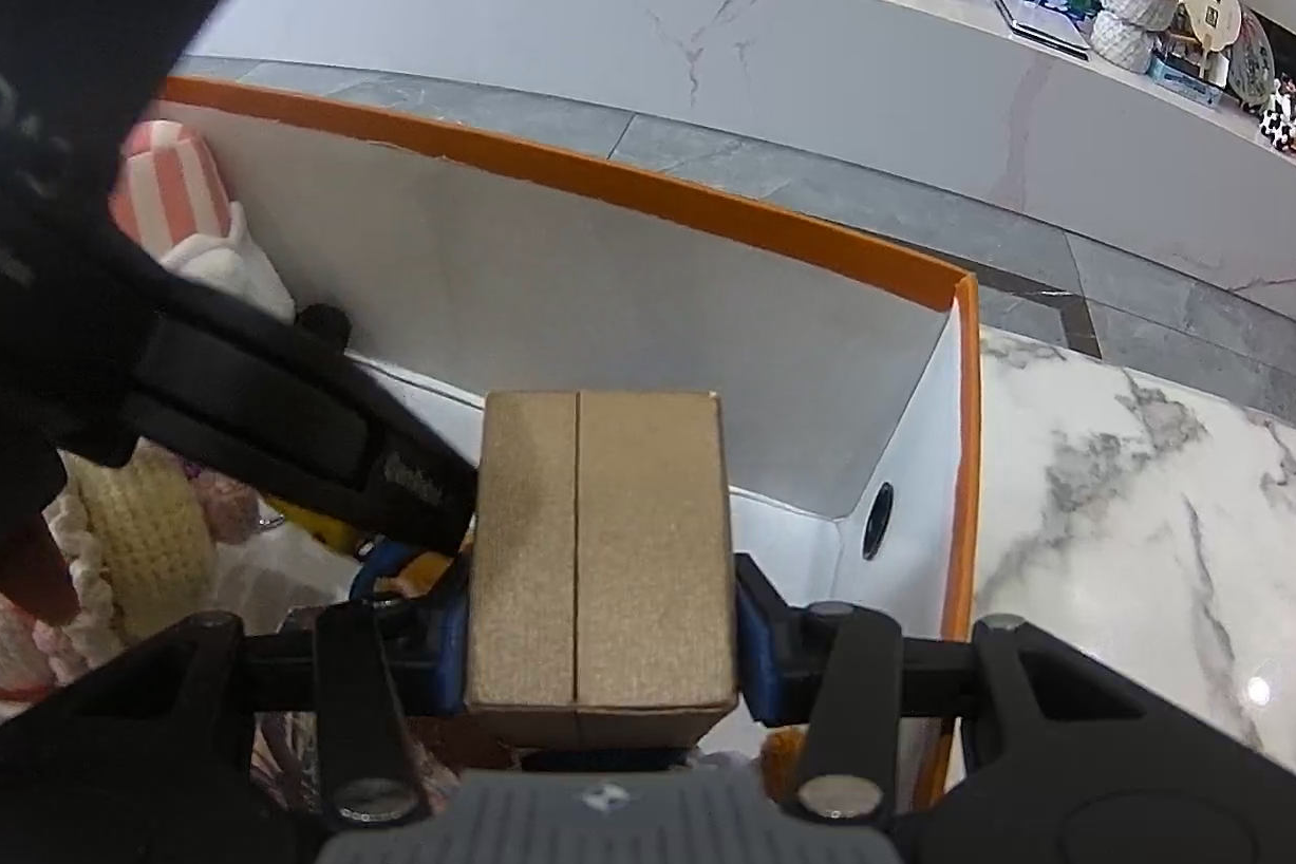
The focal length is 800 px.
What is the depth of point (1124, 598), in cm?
24.8
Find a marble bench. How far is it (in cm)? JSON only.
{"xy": [1203, 515], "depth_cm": 27.8}
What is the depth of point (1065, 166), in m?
1.111
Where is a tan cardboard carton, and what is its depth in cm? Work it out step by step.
Position in the image: (603, 552)
Edge pixels: (470, 569), (732, 569)
Span in the image = 732 - 470 = 262 px
True span ≈ 3.8 cm
Distance = focal length * true span / span in the image = 800 * 3.8 / 262 = 11.6 cm
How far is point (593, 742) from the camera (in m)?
0.112
